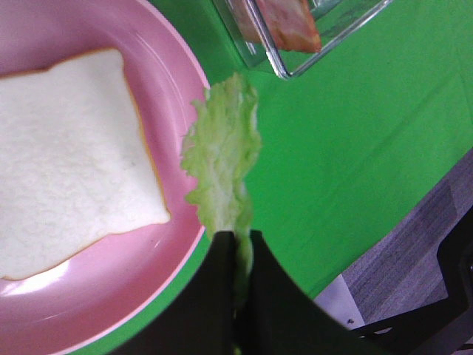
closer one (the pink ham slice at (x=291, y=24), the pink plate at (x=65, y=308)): The pink ham slice.
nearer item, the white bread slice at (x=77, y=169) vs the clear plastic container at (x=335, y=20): The white bread slice.
